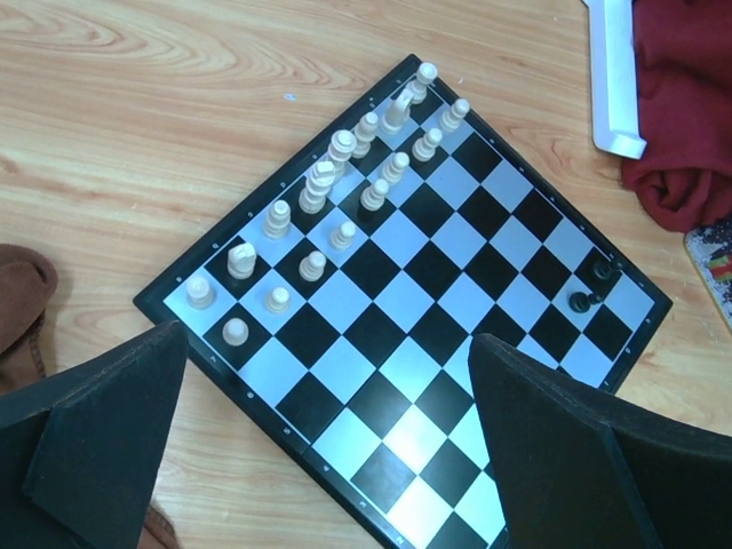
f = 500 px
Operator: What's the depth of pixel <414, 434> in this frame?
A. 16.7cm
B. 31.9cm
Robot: B
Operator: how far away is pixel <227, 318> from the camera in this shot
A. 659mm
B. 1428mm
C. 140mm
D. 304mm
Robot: D
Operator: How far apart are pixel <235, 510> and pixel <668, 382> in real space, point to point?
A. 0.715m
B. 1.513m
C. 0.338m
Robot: C
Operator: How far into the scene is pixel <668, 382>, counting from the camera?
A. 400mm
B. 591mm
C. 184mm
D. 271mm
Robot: A
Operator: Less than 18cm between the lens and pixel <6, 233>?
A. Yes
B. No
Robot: B
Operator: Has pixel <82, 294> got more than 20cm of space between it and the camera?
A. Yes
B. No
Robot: A
